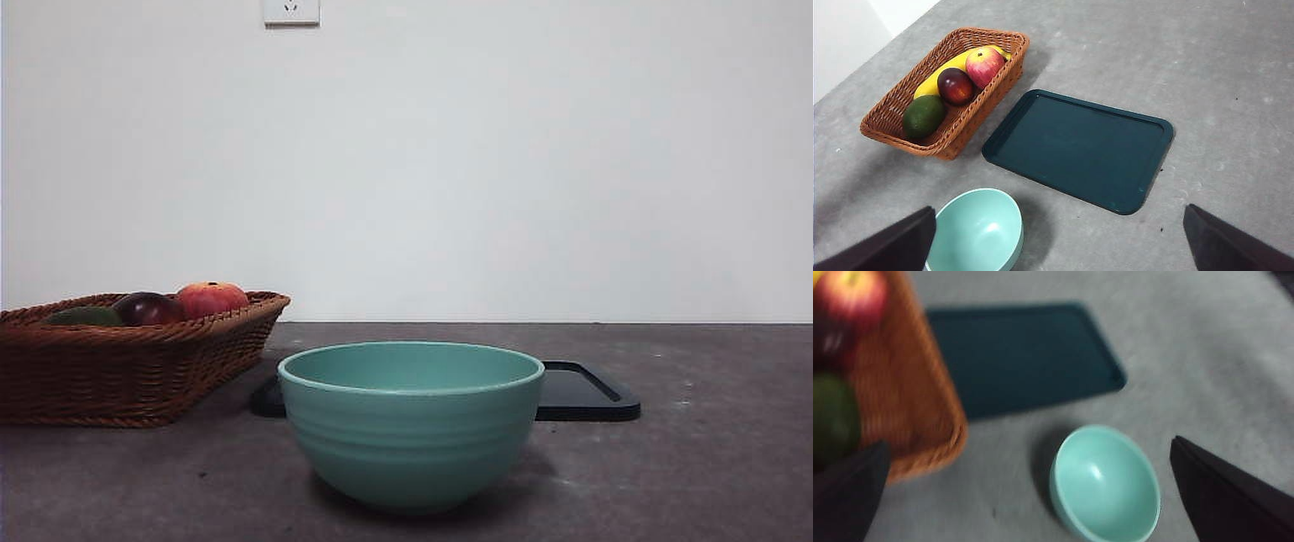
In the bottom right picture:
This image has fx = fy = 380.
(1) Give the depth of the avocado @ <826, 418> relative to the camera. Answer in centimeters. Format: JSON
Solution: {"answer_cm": 30.8}
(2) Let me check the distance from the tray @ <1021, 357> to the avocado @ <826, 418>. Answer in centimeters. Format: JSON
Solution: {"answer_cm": 24.7}
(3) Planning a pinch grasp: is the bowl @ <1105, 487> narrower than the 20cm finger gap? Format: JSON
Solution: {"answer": true}
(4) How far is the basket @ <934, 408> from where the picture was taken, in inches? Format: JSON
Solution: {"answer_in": 14.5}
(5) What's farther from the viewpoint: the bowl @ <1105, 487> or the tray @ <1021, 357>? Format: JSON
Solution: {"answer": "tray"}
